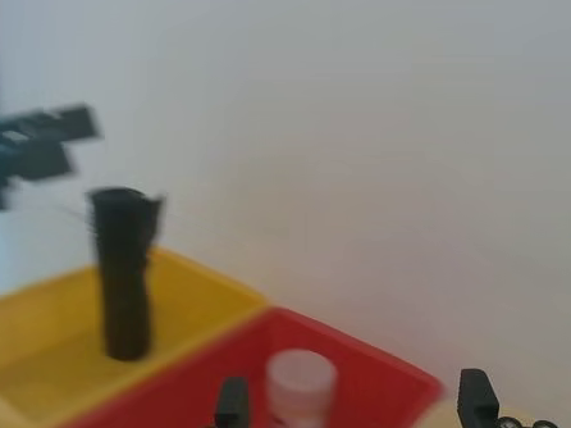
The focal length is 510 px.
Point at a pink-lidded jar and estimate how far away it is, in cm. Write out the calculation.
Pixel: (300, 383)
Edge pixels: (269, 406), (329, 406)
Size in the image = 329 - 269 = 60 px
Actual size: about 4.3 cm
Depth = focal length * actual size / size in the image = 510 * 4.3 / 60 = 36.5 cm
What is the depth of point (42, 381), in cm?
41.2
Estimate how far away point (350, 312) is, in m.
0.482
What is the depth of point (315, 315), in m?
0.501
